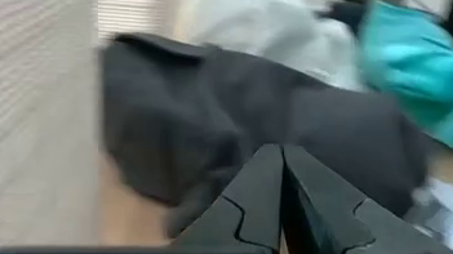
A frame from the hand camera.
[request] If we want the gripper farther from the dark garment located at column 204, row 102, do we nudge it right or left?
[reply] right
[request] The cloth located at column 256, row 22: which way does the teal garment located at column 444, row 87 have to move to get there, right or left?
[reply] left
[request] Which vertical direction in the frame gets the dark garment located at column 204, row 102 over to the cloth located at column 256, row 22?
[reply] up
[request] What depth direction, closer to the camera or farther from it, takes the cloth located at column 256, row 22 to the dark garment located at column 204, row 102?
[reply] closer
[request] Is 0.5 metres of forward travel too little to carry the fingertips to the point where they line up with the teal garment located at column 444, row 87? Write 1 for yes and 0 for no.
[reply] 0
